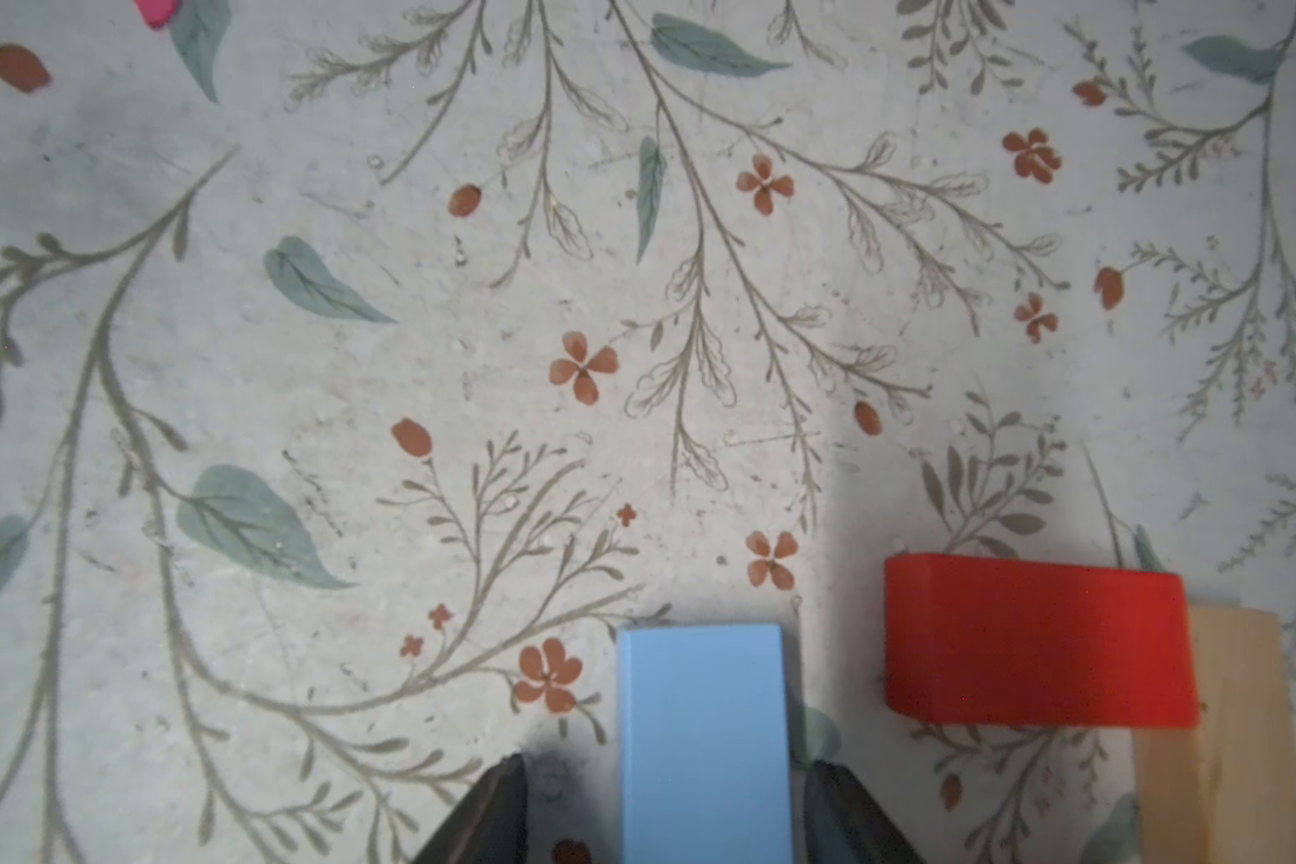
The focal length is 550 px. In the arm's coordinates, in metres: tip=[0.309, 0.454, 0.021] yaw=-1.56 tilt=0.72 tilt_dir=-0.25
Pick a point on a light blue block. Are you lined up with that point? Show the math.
Light blue block: pixel (704, 850)
Spot straight below the gripper: (677, 795)
Gap right in the picture ≈ 0.003 m
Gap up in the picture ≈ -0.006 m
Picture right, in the arm's axes = (cos(yaw), sin(yaw)) = (cos(-1.56), sin(-1.56)) = (0.011, -1.000)
Picture up, in the arm's axes = (-sin(yaw), cos(yaw)) = (1.000, 0.011)
Move = gap right × picture right + gap up × picture up = 0.003 × (0.011, -1.000) + (-0.006) × (1.000, 0.011) = (-0.006, -0.003) m
Target = tip + move = (0.309, 0.454) + (-0.006, -0.003) = (0.303, 0.451) m
Length of the move = √((-0.006)² + (-0.003)²) = 0.007 m
Lined up (within 0.02 m)? 0.007 < 0.02, so yes
